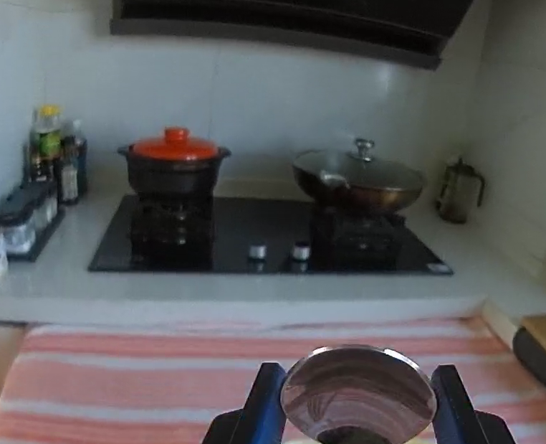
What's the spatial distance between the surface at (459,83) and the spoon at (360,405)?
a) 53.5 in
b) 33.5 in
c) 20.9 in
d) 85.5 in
a)

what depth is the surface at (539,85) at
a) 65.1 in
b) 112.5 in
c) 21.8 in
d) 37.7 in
d)

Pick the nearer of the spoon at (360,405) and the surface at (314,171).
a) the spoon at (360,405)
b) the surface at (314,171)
a)

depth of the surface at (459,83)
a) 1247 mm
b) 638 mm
a)

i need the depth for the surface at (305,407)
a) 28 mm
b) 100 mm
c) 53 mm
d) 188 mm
b)

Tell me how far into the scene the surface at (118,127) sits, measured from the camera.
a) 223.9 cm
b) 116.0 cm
b)

